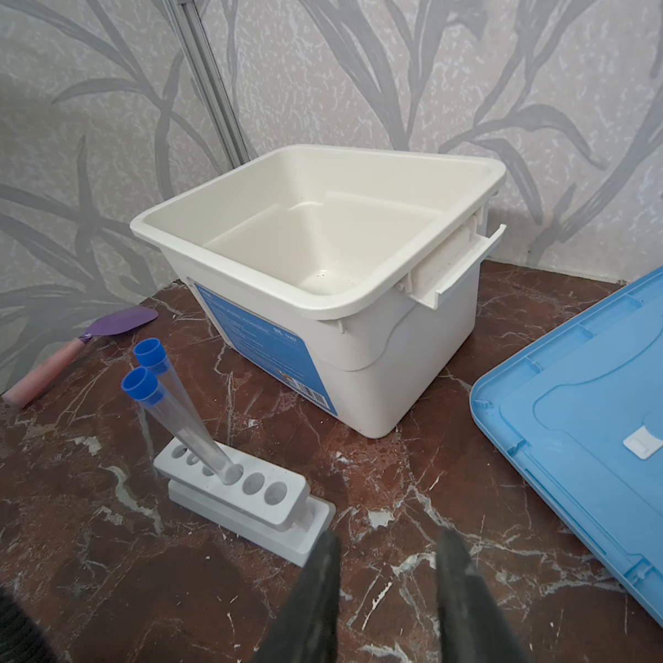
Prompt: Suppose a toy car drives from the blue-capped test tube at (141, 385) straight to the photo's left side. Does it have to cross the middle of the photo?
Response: no

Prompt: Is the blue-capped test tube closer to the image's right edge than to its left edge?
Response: no

